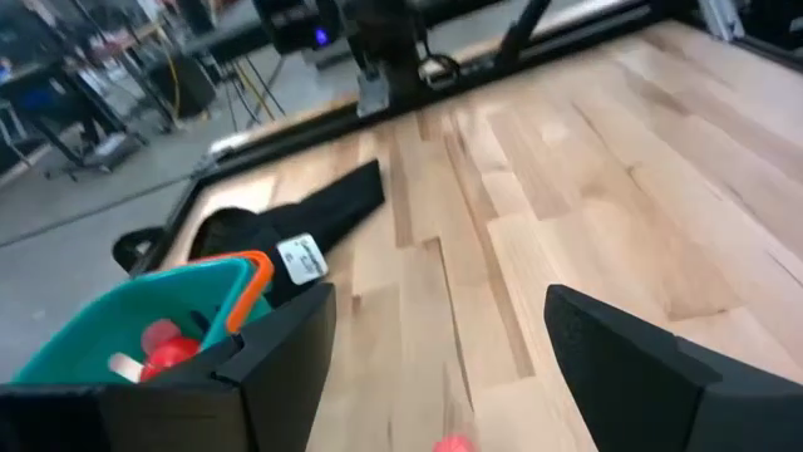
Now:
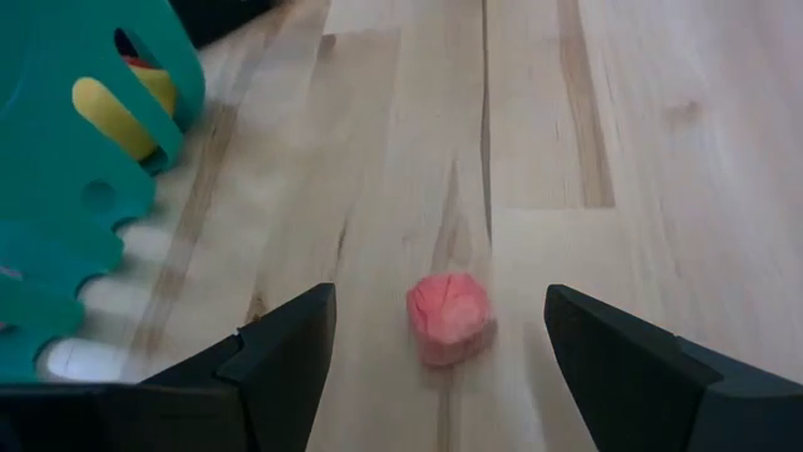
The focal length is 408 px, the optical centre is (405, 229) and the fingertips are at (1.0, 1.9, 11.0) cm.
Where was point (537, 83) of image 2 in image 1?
[480, 304]
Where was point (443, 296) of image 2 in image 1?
[449, 449]
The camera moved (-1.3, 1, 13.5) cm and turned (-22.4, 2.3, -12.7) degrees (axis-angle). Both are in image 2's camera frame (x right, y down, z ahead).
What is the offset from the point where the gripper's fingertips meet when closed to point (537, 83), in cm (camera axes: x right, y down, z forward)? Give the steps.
Match in image 1: (480, 304)
Lens distortion: small
Without the rotation = (480, 304) rotated by (22.4, -2.3, 12.7) degrees = (463, 157)
Disparity in x = 463 - 537 = -74 px
Pixels from centre = 463 - 405 = 58 px
Depth = (focal length · move right - pixels from centre · move ahead) / disparity = (408 · (-1.3) - 58 · 13.5) / (-74) = (-530.4 - 783) / (-74) = -1313.4 / (-74) = 17.7 cm
Right of the camera = (x - centre x) · depth / focal length = (537 - 405) · 17.7 / 408 = 5.7 cm
Down from the camera = (y - centre y) · depth / focal length = (83 - 229) · 17.7 / 408 = -6.3 cm
From the fingertips = (right, down, depth) - fingertips = (5.7, -6.3, 17.7) - (1.0, 1.9, 11.0) = (4.7, -8.2, 6.7) cm
Would closing now pinch that exact spot? no
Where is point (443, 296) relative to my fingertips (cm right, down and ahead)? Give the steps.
Match in image 1: (449, 449)
Lens distortion: small
Without the rotation = (449, 449) rotated by (22.4, -2.3, 12.7) degrees = (401, 274)
Disparity in x = 401 - 443 = -42 px
Pixels from centre = 401 - 405 = -4 px
Depth = (focal length · move right - pixels from centre · move ahead) / disparity = (408 · (-1.3) - (-4) · 13.5) / (-42) = (-530.4 - (-54)) / (-42) = -476.4 / (-42) = 11.3 cm
Right of the camera = (x - centre x) · depth / focal length = (443 - 405) · 11.3 / 408 = 1.1 cm
Down from the camera = (y - centre y) · depth / focal length = (296 - 229) · 11.3 / 408 = 1.9 cm
From the fingertips = (right, down, depth) - fingertips = (1.1, 1.9, 11.3) - (1.0, 1.9, 11.0) = (0.1, 0.0, 0.3) cm
Would closing now pinch that exact spot? yes
